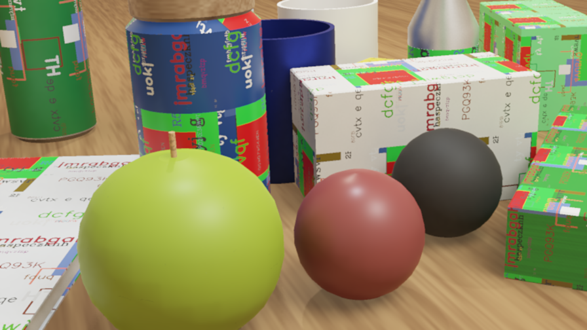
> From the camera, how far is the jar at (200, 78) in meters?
0.373
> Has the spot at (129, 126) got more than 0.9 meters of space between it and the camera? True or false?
false
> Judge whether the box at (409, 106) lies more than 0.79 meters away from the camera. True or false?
false
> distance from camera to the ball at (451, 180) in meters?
0.378
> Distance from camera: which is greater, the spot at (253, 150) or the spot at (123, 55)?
spot at (123, 55)
